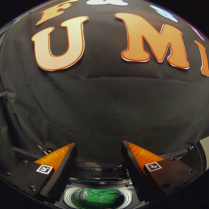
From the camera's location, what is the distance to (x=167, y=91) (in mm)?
363

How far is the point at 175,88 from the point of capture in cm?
35.2

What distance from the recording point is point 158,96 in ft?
1.247

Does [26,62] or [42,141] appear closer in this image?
[26,62]

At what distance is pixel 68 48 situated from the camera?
301 millimetres

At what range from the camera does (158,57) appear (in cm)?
29.2

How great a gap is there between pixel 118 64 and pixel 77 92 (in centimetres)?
22.9

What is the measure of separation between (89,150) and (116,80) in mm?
559

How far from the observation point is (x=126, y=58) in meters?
0.314

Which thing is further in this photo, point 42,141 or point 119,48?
point 42,141

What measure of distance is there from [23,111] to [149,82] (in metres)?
0.771

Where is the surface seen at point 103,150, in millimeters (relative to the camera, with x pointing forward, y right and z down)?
(582, 0, 372)

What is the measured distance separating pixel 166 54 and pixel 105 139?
616 mm

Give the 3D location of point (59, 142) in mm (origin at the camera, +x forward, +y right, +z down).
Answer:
(593, -335, 327)

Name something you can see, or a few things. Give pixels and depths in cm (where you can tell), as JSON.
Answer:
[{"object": "black cloth wall", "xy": [99, 101], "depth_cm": 41.9}, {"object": "dark bar", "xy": [25, 153]}, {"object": "washing machine", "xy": [99, 181]}, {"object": "green garment", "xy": [99, 197]}]

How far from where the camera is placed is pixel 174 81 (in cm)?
33.6

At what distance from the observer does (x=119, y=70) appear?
0.343 meters

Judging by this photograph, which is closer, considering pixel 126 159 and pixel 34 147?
pixel 126 159
